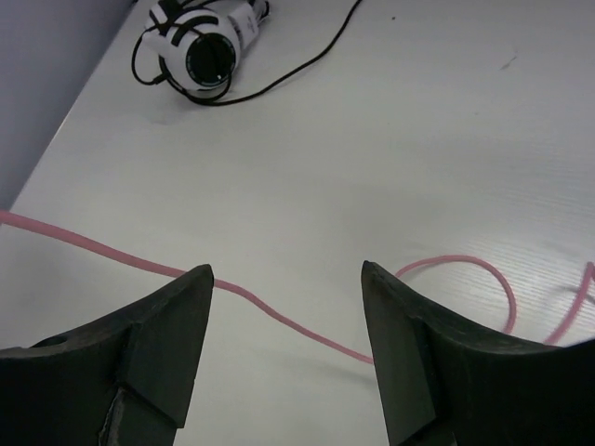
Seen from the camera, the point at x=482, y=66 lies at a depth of 14.5 inches.
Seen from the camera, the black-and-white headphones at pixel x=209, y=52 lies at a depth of 17.4 inches.
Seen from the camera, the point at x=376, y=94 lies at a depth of 15.9 inches.
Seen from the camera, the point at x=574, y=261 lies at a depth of 10.9 inches.
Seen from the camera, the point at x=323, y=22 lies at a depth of 18.7 inches.
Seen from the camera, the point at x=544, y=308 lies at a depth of 10.8 inches.
